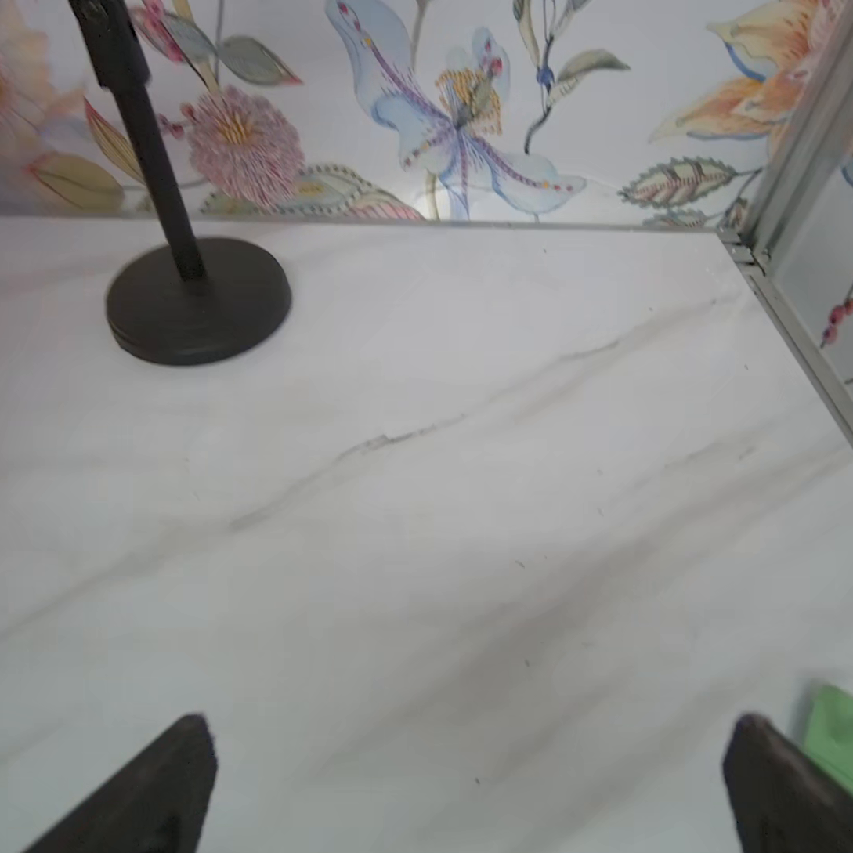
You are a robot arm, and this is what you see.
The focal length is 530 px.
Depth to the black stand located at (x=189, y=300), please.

33.7 cm.

